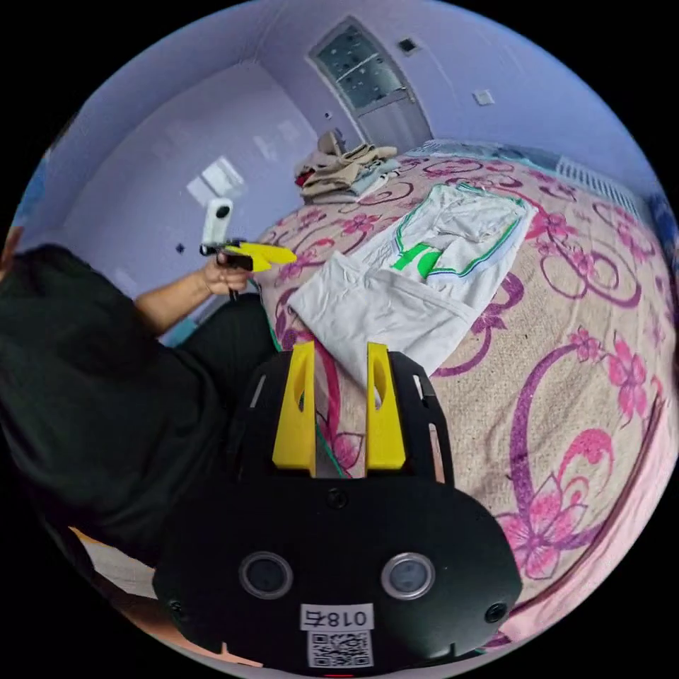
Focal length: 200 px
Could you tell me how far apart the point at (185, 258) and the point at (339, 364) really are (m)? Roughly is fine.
Roughly 2.68 m
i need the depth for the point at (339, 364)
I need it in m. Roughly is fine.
Roughly 0.27 m
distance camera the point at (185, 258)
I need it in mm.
Roughly 1837 mm
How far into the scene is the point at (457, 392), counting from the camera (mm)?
Roughly 175 mm
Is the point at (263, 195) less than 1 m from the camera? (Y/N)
N
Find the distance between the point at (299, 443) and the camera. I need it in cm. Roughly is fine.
Roughly 6 cm
